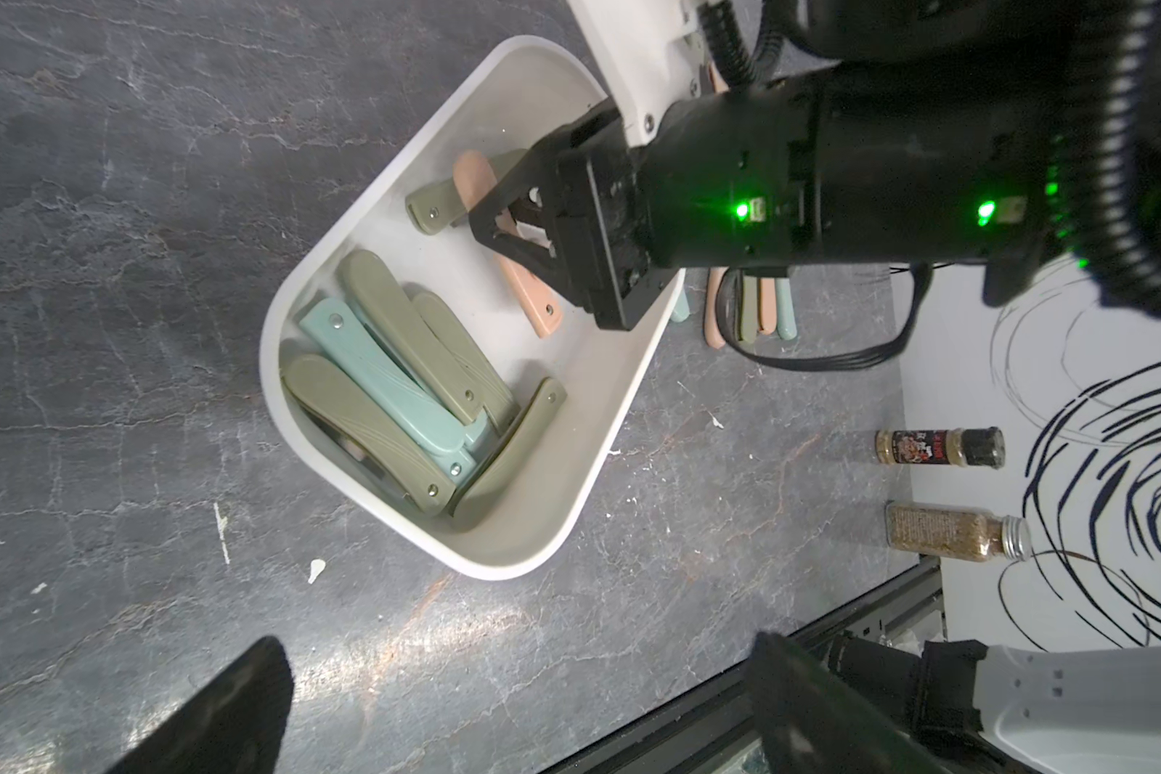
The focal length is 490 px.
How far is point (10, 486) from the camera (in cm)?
17.9
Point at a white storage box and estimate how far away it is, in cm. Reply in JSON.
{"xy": [515, 546], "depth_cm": 23.6}
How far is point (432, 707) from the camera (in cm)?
25.9
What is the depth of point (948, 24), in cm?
10.3
